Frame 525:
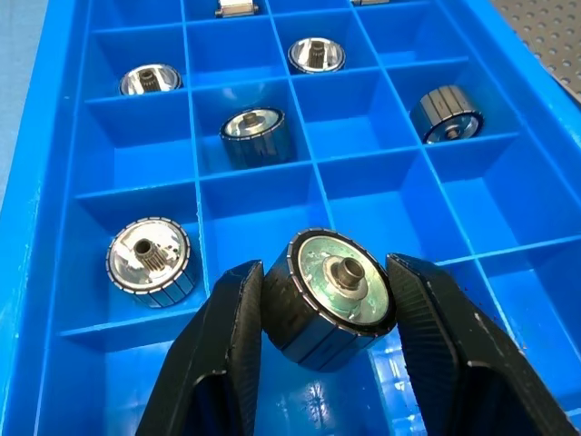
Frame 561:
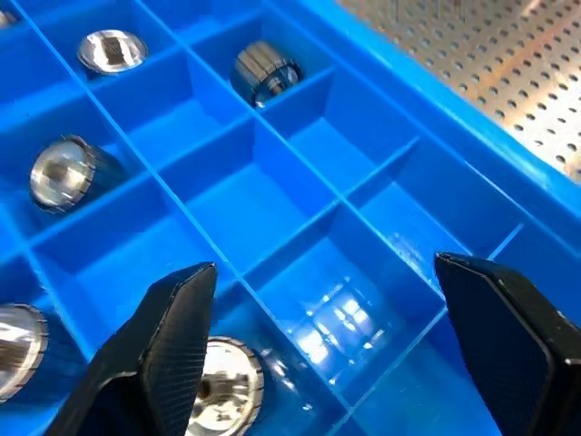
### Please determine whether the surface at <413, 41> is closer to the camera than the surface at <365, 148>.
No.

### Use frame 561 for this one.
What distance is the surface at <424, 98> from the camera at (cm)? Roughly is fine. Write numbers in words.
Sixteen centimetres.

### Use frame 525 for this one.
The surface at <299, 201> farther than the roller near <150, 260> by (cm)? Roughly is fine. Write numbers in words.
Four centimetres.

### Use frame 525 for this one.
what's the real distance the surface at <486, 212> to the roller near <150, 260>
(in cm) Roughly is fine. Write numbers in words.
Sixteen centimetres.

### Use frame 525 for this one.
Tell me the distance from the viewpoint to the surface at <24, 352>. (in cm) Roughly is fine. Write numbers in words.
Nine centimetres.

